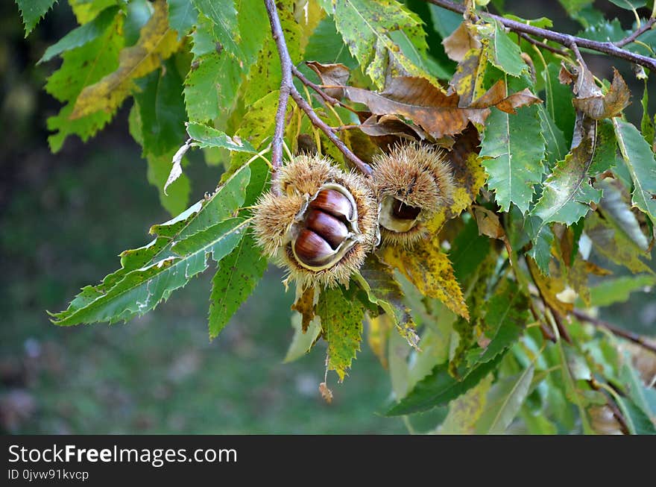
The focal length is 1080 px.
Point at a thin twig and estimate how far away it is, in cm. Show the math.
Position in the image: (329, 133)
Edge pixels: (291, 90), (369, 174)
Span in pixels = √((369 − 291)² + (174 − 90)²) = 115 px
True span ≈ 6.9 cm
Depth = focal length × true span ÷ span in pixels = 1080 × 6.9 ÷ 115 = 64.8 cm
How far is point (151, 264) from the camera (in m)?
0.630
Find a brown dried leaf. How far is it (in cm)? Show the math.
Position in the image: (431, 105)
Edge pixels: (346, 96), (534, 102)
Span in pixels = √((534 − 346)² + (102 − 96)²) = 188 px
True span ≈ 11.6 cm
Depth = focal length × true span ÷ span in pixels = 1080 × 11.6 ÷ 188 = 66.6 cm
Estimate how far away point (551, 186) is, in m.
0.656
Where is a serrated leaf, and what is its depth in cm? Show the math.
Position in the image: (165, 259)
Edge pixels: (59, 324), (250, 174)
Span in pixels = √((250 − 59)² + (324 − 174)²) = 243 px
True span ≈ 14.2 cm
Depth = focal length × true span ÷ span in pixels = 1080 × 14.2 ÷ 243 = 63.1 cm
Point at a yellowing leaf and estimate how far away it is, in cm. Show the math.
Position in the image: (429, 273)
Edge pixels: (387, 247), (468, 309)
Span in pixels = √((468 − 387)² + (309 − 247)²) = 102 px
True span ≈ 6.6 cm
Depth = focal length × true span ÷ span in pixels = 1080 × 6.6 ÷ 102 = 69.9 cm
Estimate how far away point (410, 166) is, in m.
0.649
